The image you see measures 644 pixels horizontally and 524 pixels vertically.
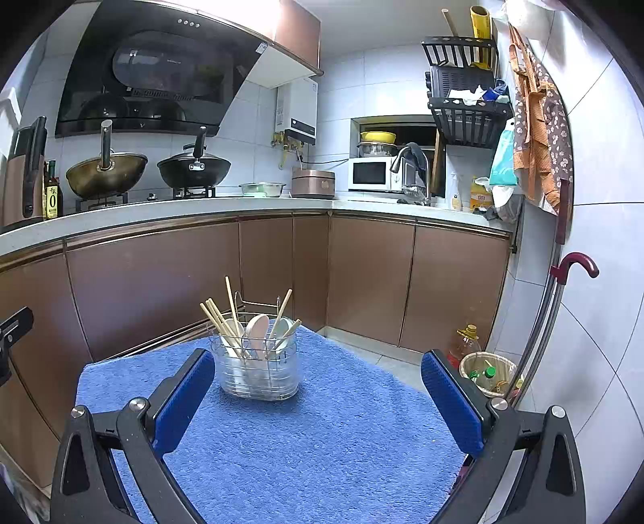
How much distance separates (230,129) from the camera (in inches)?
47.35

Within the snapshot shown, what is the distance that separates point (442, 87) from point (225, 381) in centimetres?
140.2

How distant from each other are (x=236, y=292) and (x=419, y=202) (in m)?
1.200

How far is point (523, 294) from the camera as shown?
26.26 inches

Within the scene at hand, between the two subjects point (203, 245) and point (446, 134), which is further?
point (446, 134)

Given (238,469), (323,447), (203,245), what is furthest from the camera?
(203,245)

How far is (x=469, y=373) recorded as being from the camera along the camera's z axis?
75.2cm

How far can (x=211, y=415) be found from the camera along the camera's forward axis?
1.085 feet

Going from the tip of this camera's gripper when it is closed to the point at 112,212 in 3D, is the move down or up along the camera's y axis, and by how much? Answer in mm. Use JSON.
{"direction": "up", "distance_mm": 194}

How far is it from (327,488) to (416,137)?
1.920 m

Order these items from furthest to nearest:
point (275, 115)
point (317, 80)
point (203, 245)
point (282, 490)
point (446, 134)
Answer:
point (317, 80)
point (275, 115)
point (446, 134)
point (203, 245)
point (282, 490)

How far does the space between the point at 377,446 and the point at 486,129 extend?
136.7 cm

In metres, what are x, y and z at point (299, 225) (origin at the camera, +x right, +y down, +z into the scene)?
(-0.083, -0.234, 1.045)

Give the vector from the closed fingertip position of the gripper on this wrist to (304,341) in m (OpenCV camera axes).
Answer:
(-0.034, 0.109, 0.443)

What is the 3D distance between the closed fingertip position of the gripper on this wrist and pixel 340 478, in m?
0.247

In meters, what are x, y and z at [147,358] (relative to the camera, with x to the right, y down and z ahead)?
(-0.384, 0.175, 0.438)

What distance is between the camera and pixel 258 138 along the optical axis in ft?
4.524

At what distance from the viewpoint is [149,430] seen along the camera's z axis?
53 mm

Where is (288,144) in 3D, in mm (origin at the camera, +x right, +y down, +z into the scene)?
(-210, -958, 1549)

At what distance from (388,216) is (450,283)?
41.8 cm

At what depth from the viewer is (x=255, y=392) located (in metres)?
0.371

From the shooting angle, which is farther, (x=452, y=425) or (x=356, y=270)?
(x=356, y=270)

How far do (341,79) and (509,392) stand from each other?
2152 millimetres

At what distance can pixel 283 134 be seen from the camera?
1453 millimetres

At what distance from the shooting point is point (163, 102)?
2.324 feet

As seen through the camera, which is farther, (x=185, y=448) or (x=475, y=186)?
(x=475, y=186)

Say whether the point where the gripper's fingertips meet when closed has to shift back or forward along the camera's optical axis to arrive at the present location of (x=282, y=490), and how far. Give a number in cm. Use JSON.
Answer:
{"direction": "forward", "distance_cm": 9.2}
